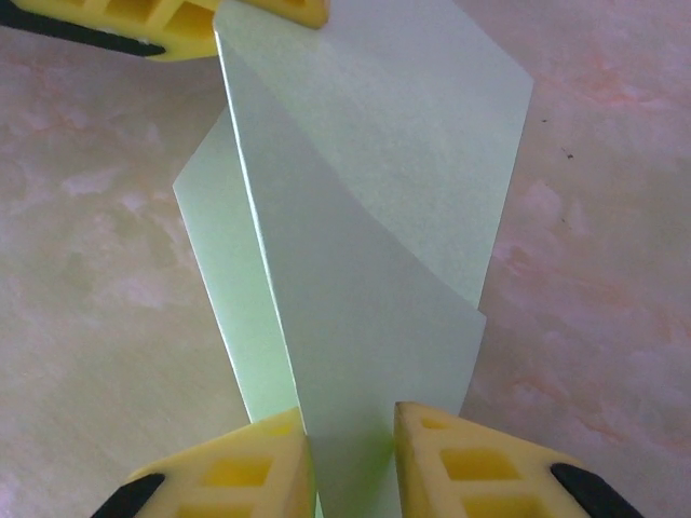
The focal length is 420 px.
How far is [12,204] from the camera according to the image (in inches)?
4.66

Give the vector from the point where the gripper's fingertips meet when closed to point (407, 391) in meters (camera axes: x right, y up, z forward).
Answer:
(0.013, 0.003, 0.014)

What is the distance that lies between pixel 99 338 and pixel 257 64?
79mm

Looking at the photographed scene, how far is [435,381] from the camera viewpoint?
0.11 metres

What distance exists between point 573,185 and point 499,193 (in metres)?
0.03

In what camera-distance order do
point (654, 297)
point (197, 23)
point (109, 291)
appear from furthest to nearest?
1. point (654, 297)
2. point (109, 291)
3. point (197, 23)

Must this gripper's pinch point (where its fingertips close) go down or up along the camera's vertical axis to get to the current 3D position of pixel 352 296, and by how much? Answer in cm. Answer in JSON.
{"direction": "up", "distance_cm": 2.7}

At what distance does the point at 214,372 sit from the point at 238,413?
0.01 meters

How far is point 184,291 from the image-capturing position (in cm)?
11.6

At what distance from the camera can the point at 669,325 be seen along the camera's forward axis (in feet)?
0.44

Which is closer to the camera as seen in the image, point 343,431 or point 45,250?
point 343,431

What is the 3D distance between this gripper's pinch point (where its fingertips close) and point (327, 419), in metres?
0.008

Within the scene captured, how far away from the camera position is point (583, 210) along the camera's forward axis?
14.5 cm

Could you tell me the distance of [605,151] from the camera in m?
0.16

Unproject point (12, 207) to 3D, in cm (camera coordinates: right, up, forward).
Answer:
(-9.5, 1.5, 11.8)

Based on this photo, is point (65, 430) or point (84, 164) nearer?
point (65, 430)

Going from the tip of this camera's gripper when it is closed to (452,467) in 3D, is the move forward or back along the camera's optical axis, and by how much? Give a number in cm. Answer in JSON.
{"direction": "back", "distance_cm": 2.1}

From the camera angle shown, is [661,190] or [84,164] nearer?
[84,164]

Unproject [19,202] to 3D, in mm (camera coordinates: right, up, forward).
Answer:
(-94, 16, 119)

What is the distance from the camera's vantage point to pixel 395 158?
125mm

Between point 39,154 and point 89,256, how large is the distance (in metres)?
0.04

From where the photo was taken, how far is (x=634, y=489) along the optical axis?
113mm

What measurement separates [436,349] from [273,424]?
2.10 inches

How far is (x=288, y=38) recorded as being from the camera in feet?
0.32

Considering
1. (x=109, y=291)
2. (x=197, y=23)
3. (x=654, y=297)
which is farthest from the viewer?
(x=654, y=297)

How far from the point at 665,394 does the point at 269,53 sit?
0.475ft

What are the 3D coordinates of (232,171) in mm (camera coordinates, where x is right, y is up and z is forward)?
(-36, 28, 132)
